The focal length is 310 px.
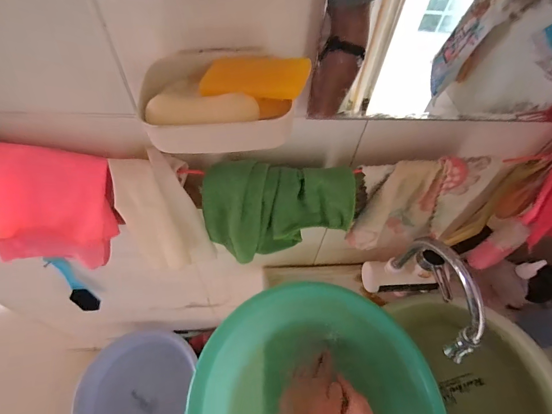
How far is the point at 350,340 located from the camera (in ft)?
1.759

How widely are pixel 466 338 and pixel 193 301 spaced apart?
629 mm

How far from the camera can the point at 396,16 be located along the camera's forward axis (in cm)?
146.7

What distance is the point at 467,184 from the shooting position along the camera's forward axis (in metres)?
0.363

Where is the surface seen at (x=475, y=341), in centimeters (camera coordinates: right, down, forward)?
(25.6, 17.3, 39.5)

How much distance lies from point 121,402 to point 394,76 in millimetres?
1842

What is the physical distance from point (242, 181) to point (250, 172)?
1.4 centimetres

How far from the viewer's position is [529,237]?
43.9 cm

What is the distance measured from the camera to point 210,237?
40.6 cm

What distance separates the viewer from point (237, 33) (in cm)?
26.7

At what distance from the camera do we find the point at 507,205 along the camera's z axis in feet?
1.505

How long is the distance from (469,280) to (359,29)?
556 millimetres

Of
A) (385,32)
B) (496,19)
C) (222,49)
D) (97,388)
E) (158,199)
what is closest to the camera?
(222,49)

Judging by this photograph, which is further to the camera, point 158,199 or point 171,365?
point 171,365

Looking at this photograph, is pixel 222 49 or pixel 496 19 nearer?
pixel 222 49

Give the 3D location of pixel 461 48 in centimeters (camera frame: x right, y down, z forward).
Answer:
(49.0, -42.0, 81.4)

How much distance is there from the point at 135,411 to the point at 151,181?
86.5cm

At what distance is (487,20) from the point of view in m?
0.705

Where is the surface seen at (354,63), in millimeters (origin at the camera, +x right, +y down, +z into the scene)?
(179, -328, 703)

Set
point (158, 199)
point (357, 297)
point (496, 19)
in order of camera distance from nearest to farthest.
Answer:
point (158, 199)
point (357, 297)
point (496, 19)

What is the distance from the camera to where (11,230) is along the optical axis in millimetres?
331

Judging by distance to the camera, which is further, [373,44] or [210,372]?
[373,44]

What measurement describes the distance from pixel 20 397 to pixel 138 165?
116.3cm
